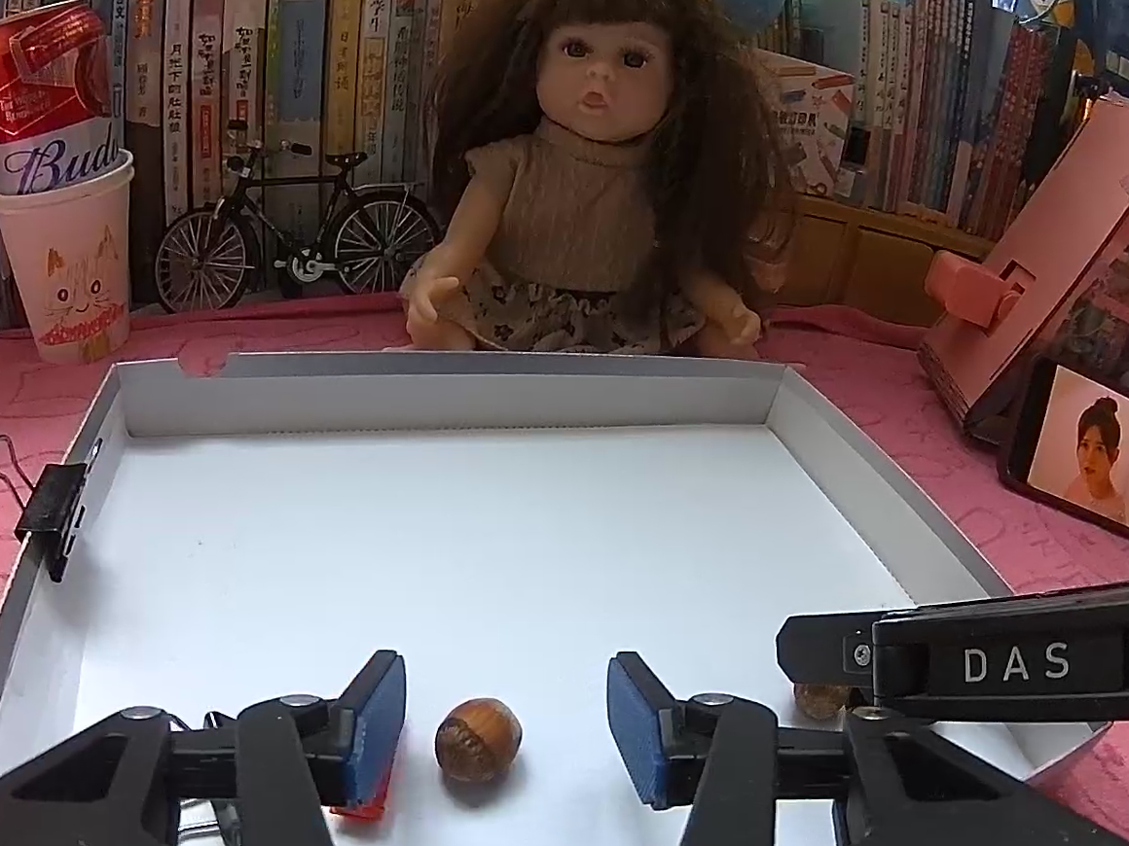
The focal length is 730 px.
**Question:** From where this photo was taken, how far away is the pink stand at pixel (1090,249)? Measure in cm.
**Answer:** About 29.6 centimetres

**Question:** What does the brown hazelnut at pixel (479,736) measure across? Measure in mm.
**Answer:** About 21 millimetres

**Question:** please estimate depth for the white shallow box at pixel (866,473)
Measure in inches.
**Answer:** About 11.0 inches

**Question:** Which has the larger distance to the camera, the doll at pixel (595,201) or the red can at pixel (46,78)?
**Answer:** The doll

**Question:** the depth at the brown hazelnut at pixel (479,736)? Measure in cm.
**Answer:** About 16.3 centimetres

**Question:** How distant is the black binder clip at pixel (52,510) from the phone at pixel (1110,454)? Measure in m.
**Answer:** About 0.504 metres

